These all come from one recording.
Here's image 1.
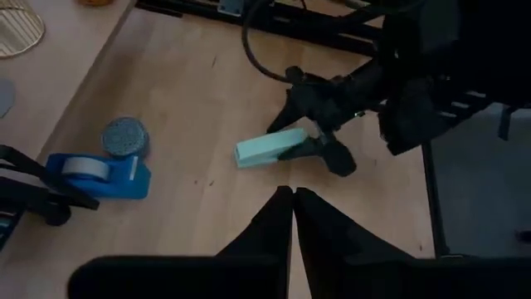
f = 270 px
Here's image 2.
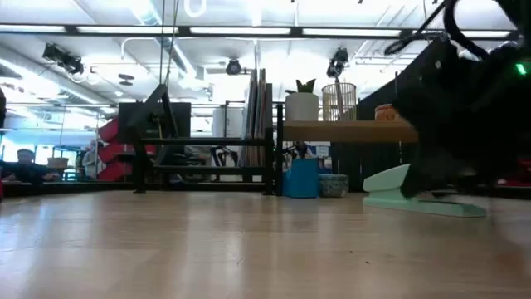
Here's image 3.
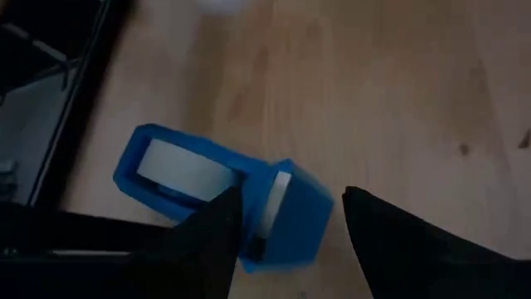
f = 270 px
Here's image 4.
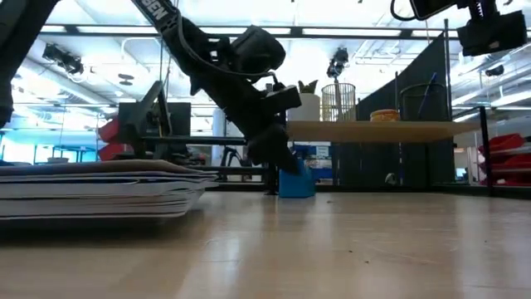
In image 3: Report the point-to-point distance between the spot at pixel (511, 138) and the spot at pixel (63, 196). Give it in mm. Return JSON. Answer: {"result_mm": 336}
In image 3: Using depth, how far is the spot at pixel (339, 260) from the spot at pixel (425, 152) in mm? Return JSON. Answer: {"result_mm": 71}
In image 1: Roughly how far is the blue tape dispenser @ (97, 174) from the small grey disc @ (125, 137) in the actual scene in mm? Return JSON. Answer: {"result_mm": 67}
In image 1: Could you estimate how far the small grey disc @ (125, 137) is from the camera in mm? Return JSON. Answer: {"result_mm": 382}
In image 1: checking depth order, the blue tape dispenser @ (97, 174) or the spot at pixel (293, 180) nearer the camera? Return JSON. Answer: {"result": "blue tape dispenser @ (97, 174)"}
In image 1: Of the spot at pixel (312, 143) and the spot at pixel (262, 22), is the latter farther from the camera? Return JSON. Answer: {"result": true}
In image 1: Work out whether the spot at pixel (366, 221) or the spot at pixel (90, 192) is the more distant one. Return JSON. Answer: {"result": "spot at pixel (366, 221)"}
